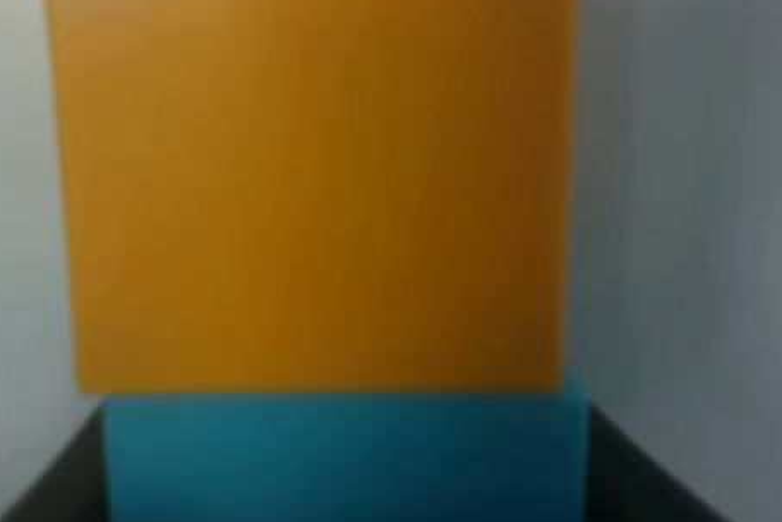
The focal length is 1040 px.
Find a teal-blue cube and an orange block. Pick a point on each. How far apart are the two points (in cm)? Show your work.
Teal-blue cube: pixel (402, 490), depth ~ 10.2 cm
Orange block: pixel (314, 88), depth ~ 9.1 cm
Difference in the image plane ~ 3.9 cm
Depth difference = 10.2 - 9.1 = 1.1 cm
Straight-line distance = sqrt(difference in the image plane**2 + depth difference**2) = sqrt(3.9**2 + 1.1**2) = 4.1 cm
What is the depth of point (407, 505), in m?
0.102
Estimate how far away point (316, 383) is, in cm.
9.8
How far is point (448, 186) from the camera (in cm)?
9.3
